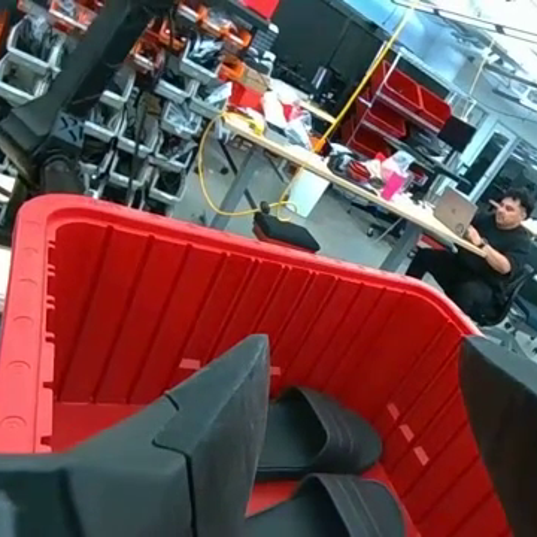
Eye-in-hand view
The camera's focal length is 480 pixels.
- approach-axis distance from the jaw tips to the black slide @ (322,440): 31 cm
